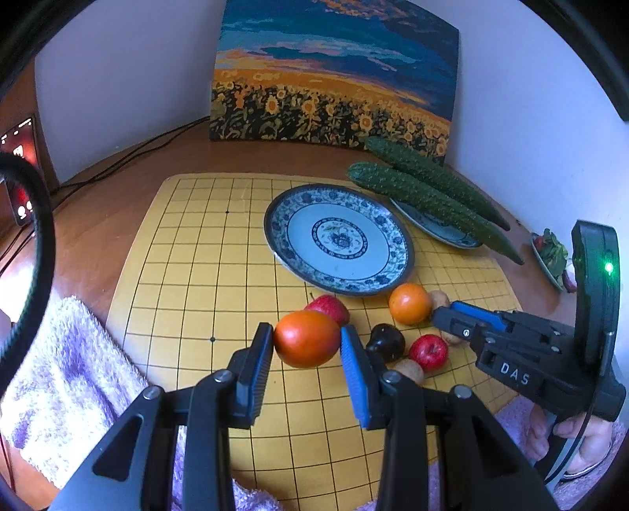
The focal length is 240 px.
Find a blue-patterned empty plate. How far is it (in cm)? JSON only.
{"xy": [338, 236], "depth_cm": 23.5}
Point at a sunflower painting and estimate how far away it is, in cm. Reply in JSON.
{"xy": [334, 74], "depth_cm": 31.8}
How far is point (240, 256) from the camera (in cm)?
20.3
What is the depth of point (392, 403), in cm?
6.6
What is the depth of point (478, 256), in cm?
27.7
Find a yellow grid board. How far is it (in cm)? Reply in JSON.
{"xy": [188, 275], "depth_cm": 18.2}
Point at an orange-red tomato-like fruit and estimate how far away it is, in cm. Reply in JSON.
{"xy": [306, 342], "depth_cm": 11.0}
